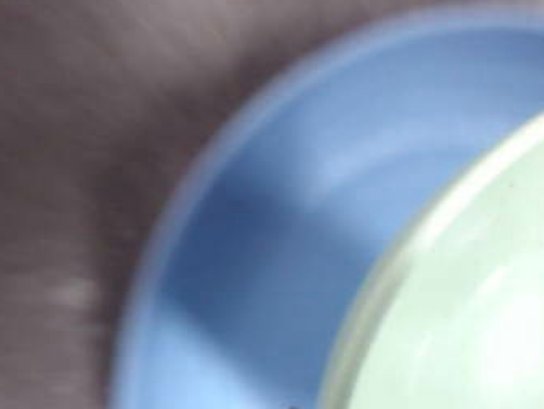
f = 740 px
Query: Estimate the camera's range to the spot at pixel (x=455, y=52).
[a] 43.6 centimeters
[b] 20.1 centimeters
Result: b
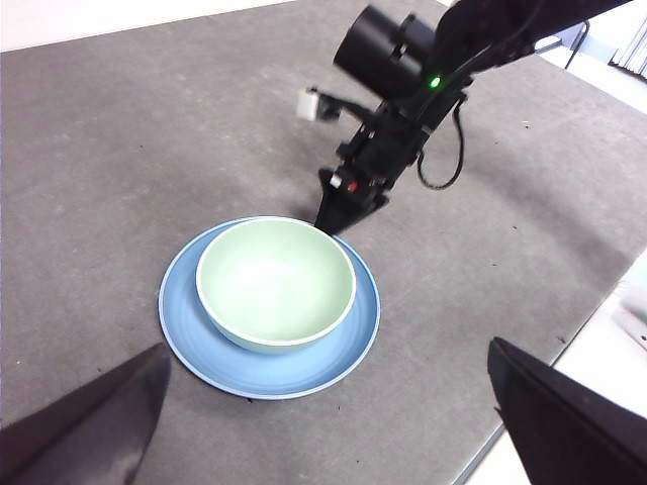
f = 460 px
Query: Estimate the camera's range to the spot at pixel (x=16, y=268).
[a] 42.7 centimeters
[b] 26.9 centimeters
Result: a
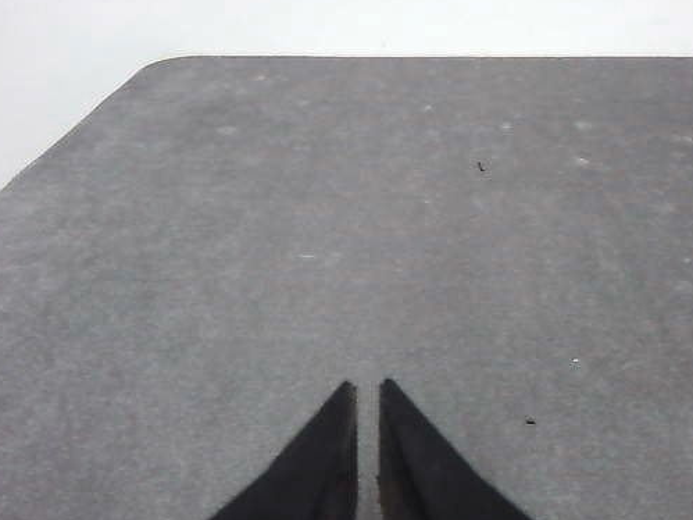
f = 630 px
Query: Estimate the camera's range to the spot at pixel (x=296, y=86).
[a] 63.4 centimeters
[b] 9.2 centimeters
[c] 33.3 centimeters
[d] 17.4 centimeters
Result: a
